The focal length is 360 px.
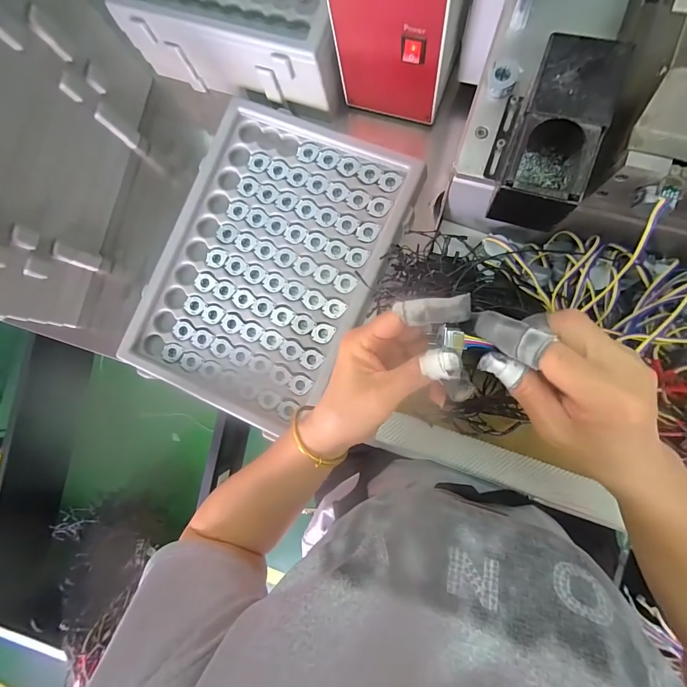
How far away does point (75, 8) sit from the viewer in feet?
1.407

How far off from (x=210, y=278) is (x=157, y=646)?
1.304 ft

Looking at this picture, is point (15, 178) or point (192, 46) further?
point (192, 46)

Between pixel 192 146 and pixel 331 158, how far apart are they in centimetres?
32.2

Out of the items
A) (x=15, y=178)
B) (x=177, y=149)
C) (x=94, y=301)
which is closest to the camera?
(x=15, y=178)

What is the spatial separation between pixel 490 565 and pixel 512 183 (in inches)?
9.94

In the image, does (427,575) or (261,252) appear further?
(261,252)

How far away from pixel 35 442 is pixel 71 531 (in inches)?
7.60

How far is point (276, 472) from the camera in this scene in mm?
304

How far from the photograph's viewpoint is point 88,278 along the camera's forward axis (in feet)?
1.763

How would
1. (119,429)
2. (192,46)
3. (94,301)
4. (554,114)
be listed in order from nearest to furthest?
(554,114), (192,46), (94,301), (119,429)

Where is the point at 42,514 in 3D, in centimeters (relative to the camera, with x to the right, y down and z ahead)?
(-63.1, 36.0, 76.2)

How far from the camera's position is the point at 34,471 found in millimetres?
736

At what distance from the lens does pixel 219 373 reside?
0.487m

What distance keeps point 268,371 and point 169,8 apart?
0.472 meters

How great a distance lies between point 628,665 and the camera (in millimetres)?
183

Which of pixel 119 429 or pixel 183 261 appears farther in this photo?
pixel 119 429

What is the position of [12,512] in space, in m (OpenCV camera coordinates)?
(-0.654, 0.334, 0.717)

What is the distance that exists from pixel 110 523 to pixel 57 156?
2.138ft

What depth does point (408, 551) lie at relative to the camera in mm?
227

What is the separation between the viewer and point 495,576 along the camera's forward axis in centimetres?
21.7

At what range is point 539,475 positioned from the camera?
405 millimetres

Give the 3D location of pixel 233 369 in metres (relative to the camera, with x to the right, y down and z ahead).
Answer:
(-0.147, 0.035, 0.484)
